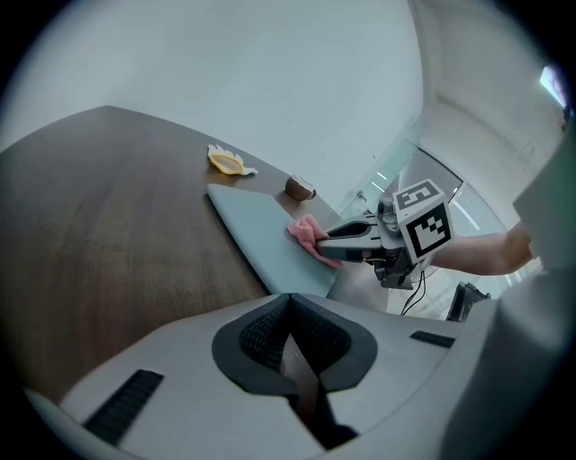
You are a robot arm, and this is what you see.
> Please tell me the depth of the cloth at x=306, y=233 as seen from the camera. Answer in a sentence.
Measured from the camera, the cloth at x=306, y=233 is 20.9 cm away.
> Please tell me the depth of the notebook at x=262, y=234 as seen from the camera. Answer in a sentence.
Measured from the camera, the notebook at x=262, y=234 is 18.5 cm away.
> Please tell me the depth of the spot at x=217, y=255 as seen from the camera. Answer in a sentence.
Measured from the camera, the spot at x=217, y=255 is 13.1 cm away.
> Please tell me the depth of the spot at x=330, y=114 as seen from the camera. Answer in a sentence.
Measured from the camera, the spot at x=330, y=114 is 66.9 cm away.
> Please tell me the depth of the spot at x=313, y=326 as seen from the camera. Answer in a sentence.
Measured from the camera, the spot at x=313, y=326 is 7.4 cm away.
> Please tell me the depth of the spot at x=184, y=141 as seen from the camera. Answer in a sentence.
Measured from the camera, the spot at x=184, y=141 is 27.6 cm away.
